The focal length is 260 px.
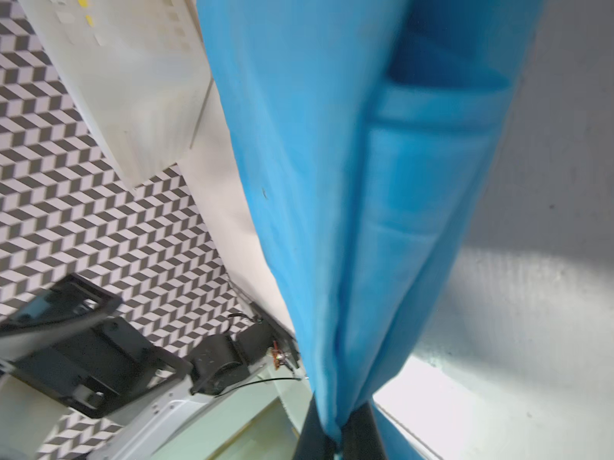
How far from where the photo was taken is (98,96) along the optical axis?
0.611 feet

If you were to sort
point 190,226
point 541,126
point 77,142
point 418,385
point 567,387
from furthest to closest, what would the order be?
point 190,226
point 77,142
point 418,385
point 567,387
point 541,126

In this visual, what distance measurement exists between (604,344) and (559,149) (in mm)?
63

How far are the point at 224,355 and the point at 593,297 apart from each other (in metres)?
0.474

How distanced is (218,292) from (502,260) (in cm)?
78.5

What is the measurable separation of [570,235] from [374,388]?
7.5 centimetres

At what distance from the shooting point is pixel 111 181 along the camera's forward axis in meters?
0.585

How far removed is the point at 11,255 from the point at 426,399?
2.470 ft

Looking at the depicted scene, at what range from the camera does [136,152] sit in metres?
0.256

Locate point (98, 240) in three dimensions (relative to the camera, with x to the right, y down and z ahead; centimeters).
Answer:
(-47.4, 2.4, 58.7)

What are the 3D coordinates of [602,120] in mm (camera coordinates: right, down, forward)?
(76, -26, 66)

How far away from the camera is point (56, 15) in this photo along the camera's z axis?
0.558ft

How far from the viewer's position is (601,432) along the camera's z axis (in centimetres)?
9.5

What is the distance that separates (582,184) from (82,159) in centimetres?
74.5

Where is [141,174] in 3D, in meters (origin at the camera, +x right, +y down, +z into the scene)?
(-0.193, -0.060, 0.303)

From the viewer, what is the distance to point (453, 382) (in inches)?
5.73

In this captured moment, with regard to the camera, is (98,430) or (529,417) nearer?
(529,417)

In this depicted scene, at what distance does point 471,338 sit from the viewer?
12.5cm

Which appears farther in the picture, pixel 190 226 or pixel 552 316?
pixel 190 226

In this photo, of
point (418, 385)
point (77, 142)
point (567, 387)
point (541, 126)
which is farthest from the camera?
point (77, 142)

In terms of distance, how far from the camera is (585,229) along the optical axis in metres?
0.076

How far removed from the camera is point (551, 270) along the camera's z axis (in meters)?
0.087

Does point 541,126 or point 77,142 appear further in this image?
point 77,142
